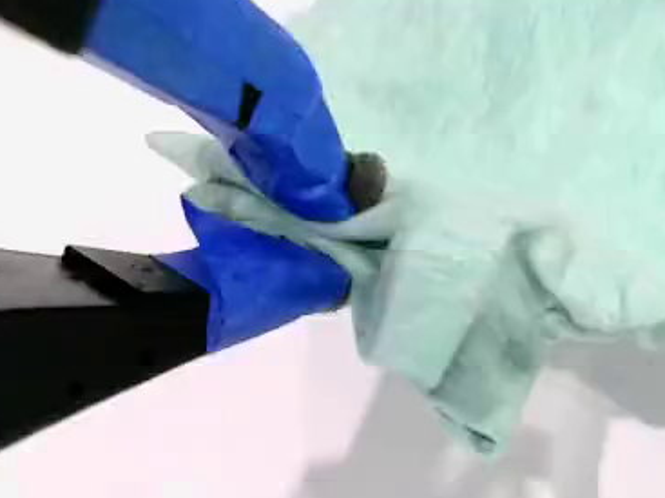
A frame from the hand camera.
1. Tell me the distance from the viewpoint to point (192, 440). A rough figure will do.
20cm
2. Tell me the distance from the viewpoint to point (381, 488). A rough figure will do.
16cm
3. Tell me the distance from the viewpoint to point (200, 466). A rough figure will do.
19cm
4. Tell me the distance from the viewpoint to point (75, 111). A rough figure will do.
25cm
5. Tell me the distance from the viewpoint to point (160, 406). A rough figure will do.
21cm
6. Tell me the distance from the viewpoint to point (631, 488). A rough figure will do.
13cm
